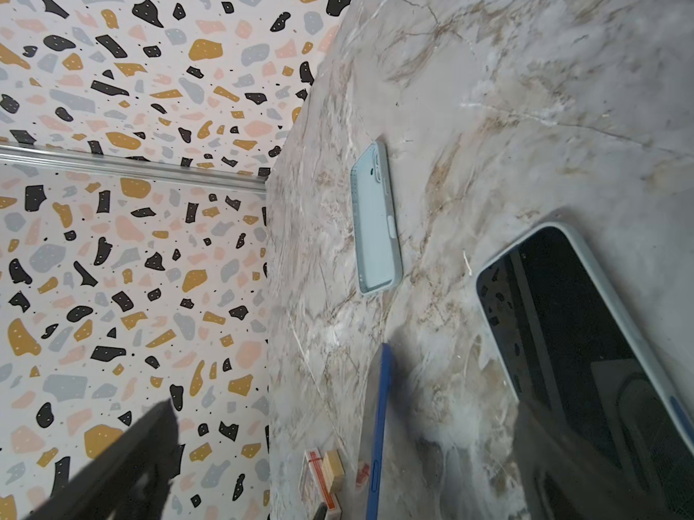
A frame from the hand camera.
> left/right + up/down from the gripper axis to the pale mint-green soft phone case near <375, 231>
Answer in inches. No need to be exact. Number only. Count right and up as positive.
1, -3
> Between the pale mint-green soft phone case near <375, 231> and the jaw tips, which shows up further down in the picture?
the jaw tips
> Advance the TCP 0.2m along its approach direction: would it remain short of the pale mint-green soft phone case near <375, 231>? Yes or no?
yes
